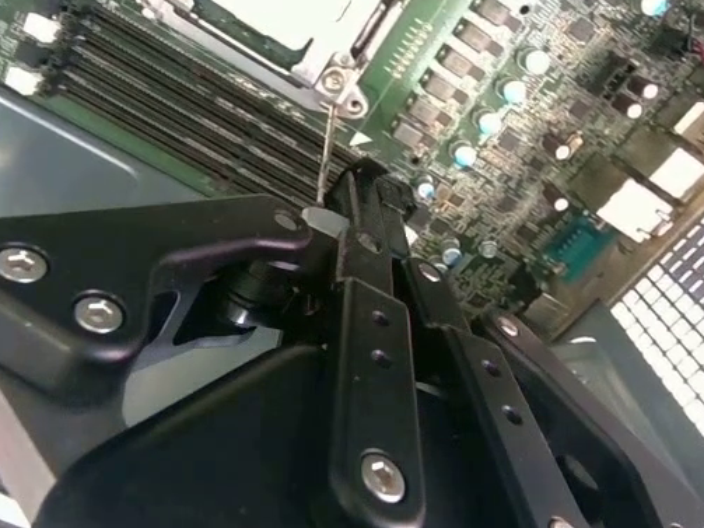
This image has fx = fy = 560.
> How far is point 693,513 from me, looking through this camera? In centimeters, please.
9.1 cm
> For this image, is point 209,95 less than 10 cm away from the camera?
No
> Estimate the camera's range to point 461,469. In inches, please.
3.2 in
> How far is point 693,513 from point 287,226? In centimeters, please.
8.4 cm
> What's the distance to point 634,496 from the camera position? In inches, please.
3.6 in
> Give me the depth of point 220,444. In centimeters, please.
6.8 cm
